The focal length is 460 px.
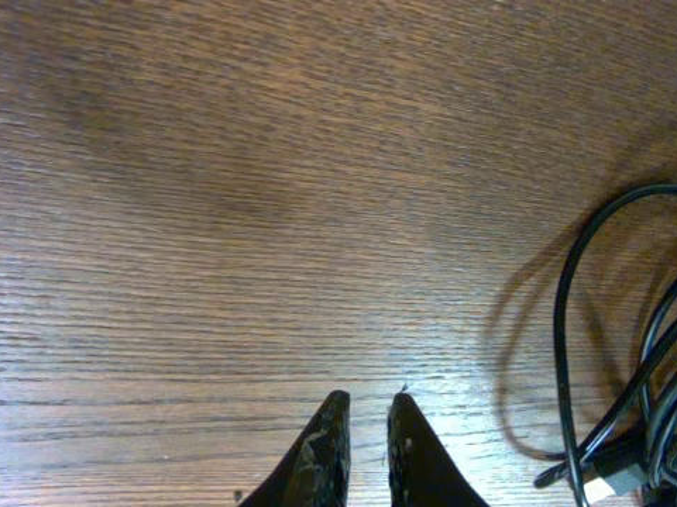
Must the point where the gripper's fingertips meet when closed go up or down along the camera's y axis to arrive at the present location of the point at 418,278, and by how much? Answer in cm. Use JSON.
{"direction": "up", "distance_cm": 2.7}

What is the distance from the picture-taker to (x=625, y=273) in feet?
0.468

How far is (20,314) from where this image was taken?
121mm

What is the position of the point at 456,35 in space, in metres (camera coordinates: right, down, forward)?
(0.030, -0.055, 0.112)

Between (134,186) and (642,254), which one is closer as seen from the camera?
(134,186)

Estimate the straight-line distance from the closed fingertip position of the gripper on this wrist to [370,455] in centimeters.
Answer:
6.6

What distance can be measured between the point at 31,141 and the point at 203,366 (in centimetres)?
6.9

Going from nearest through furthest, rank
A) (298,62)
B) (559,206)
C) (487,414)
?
(298,62)
(559,206)
(487,414)

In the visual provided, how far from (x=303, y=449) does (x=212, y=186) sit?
71 mm

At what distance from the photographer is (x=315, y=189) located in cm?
12.0

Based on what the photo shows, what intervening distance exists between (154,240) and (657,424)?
0.520 ft

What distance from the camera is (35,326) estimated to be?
4.80 inches

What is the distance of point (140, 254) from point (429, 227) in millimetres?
76

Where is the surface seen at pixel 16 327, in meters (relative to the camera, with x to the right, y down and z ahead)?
(-0.080, 0.019, 0.121)

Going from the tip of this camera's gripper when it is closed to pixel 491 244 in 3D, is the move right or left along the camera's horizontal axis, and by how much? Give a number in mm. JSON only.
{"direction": "right", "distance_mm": 37}

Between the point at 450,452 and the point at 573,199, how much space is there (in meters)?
0.095

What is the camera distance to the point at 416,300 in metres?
0.135

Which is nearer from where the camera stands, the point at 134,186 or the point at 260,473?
the point at 134,186

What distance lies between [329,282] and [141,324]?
0.166 ft

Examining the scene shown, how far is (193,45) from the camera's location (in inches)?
4.17

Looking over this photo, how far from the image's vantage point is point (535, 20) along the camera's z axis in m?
0.113

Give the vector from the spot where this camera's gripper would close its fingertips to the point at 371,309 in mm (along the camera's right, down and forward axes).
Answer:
(2, -18, 39)

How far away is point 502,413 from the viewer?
154mm

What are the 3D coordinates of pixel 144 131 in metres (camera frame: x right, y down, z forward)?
(-0.045, -0.028, 0.110)

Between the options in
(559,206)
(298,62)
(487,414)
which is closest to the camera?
(298,62)

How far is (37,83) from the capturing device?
105 mm

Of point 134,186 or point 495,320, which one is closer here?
point 134,186
